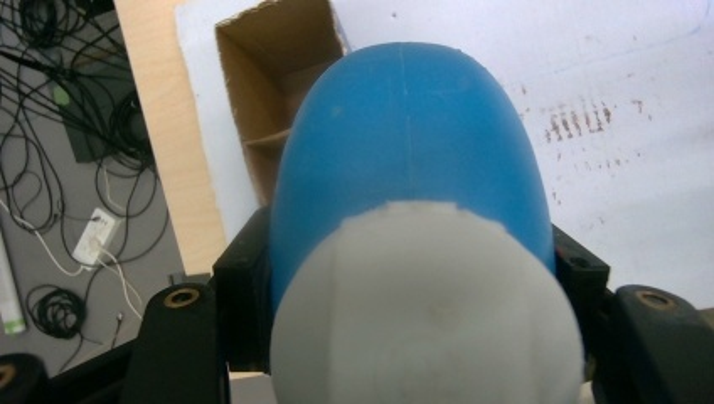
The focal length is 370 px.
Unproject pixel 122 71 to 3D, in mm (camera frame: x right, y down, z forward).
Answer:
(-740, -412, 1141)

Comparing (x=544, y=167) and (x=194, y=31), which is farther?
(x=194, y=31)

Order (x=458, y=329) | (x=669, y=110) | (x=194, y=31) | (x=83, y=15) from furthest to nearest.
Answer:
1. (x=83, y=15)
2. (x=194, y=31)
3. (x=669, y=110)
4. (x=458, y=329)

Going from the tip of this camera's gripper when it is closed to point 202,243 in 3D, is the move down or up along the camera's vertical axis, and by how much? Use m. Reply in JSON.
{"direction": "down", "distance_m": 0.050}

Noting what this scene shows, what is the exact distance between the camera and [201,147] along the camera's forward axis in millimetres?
496

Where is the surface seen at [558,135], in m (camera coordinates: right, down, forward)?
(0.229, -0.077, 0.416)

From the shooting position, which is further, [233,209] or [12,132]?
[12,132]

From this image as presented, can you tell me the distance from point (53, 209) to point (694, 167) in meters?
1.705

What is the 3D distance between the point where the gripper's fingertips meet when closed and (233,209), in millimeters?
411

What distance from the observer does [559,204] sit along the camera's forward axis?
42.2cm

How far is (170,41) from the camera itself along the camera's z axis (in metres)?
0.488

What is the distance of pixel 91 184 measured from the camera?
1251 millimetres

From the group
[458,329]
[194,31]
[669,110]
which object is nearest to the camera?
[458,329]

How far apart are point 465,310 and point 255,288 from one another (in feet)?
0.137

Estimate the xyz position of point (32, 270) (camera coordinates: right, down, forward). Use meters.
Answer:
(-1.188, 0.248, 1.328)

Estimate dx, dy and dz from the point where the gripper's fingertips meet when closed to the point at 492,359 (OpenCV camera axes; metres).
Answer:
(0.010, 0.015, -0.061)

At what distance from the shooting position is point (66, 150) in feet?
4.119

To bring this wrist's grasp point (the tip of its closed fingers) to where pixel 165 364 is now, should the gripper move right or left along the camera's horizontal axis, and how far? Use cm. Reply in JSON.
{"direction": "left", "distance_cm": 3.9}

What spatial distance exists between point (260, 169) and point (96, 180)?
4.065 ft

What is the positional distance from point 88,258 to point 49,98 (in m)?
0.562

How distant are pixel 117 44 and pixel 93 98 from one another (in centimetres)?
18.8

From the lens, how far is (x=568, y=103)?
16.18 inches

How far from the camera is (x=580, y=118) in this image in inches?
16.17

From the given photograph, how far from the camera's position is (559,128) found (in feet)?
1.361

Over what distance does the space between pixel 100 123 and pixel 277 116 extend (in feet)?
3.540

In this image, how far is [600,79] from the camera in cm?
40.4
